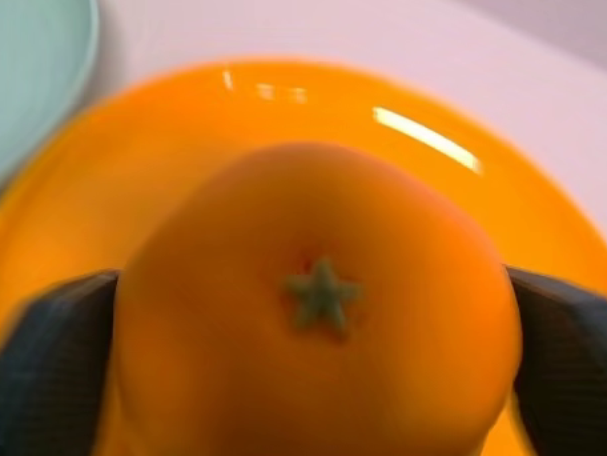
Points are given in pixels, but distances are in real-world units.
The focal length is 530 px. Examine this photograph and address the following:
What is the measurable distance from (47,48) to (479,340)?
19.8cm

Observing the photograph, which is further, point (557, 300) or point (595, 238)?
point (595, 238)

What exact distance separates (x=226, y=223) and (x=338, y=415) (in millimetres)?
33

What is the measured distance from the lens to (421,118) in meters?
0.22

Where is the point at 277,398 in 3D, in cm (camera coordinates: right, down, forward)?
(-0.3, 2.3, 6.9)

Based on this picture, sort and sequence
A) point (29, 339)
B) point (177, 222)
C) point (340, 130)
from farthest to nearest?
1. point (340, 130)
2. point (177, 222)
3. point (29, 339)

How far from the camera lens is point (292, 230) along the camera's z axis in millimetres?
81

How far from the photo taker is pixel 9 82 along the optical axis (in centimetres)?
18.9

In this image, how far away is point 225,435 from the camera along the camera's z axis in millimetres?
69

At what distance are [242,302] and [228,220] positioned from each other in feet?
0.05

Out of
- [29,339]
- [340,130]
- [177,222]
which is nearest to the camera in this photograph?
[29,339]

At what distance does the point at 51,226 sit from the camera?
0.15 meters

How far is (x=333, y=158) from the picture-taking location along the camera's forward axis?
0.09 meters

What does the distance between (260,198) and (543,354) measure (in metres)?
0.05

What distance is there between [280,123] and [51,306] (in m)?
0.14

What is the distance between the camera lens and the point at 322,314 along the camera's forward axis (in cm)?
7.5

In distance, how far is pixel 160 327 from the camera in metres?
0.08

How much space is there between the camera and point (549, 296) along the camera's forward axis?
8.3 cm

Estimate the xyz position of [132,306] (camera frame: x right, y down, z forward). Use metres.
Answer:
(-0.027, 0.012, 0.080)

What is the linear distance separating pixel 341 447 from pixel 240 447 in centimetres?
1.3

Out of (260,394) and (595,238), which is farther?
(595,238)

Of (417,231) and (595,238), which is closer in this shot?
(417,231)

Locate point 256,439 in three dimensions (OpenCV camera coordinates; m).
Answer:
(-0.006, 0.028, 0.068)
